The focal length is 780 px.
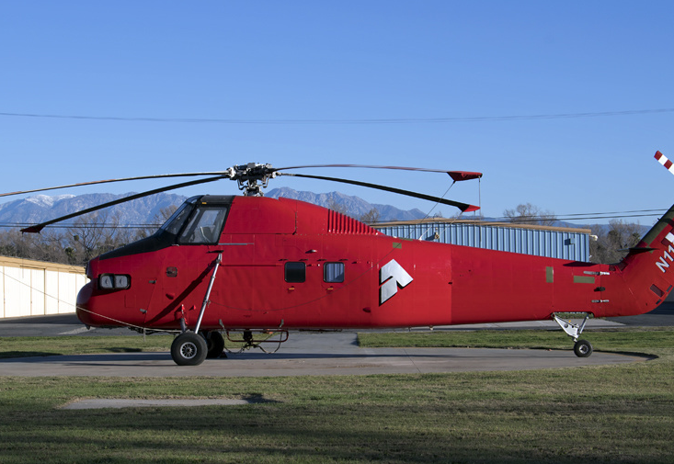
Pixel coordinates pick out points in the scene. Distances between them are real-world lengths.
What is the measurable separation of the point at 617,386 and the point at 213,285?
915 cm

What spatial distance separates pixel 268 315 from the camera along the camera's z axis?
18.1 m

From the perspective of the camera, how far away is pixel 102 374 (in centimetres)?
1565

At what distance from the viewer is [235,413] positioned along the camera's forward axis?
1010cm

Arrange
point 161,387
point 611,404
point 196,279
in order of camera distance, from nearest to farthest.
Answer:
1. point 611,404
2. point 161,387
3. point 196,279

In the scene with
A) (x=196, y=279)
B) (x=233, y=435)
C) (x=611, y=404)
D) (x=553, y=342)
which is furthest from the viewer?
(x=553, y=342)

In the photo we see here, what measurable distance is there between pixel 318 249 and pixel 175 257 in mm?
3321

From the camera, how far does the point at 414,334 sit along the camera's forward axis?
2861 centimetres

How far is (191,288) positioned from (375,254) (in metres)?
4.32

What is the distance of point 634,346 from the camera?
2230cm

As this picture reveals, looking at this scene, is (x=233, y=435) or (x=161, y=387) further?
(x=161, y=387)

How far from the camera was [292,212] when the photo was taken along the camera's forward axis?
1827cm

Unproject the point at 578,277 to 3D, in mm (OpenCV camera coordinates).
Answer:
(5780, 1082, 18794)

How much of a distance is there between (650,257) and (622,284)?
1.02 m

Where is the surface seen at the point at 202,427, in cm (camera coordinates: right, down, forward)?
(-156, 228, 900)

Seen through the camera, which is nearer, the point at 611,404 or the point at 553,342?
the point at 611,404

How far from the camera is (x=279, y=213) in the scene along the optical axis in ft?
59.6

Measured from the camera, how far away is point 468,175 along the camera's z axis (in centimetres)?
1592

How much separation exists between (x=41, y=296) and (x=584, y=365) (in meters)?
62.1

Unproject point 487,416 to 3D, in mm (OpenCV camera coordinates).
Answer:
(1869, 2293, 9665)

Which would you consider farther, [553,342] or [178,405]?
[553,342]

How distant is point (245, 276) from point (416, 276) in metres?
3.98

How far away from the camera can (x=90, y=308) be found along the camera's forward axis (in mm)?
17989
